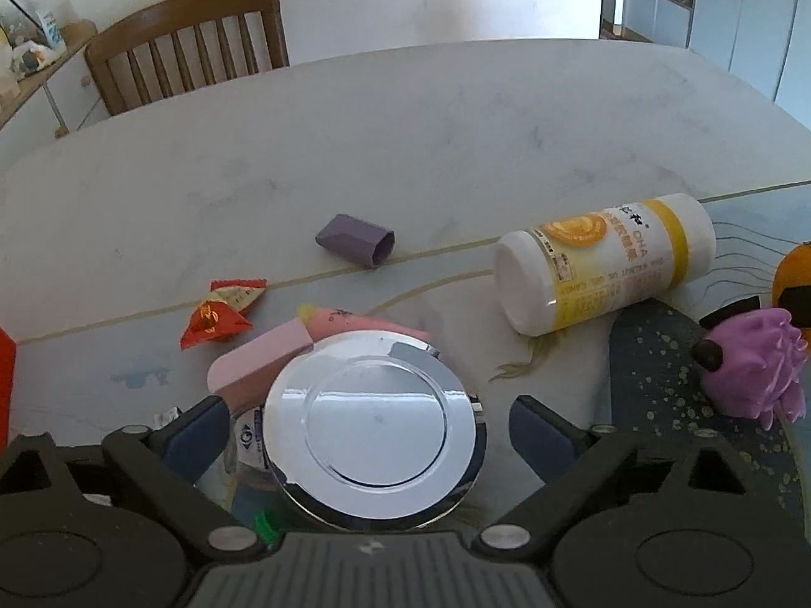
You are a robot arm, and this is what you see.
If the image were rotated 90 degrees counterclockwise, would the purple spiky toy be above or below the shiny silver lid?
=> Above
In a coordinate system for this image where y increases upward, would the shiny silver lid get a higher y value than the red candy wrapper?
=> No
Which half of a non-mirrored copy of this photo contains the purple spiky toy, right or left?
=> Right
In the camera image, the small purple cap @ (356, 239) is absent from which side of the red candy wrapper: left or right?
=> Left
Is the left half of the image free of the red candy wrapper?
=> No
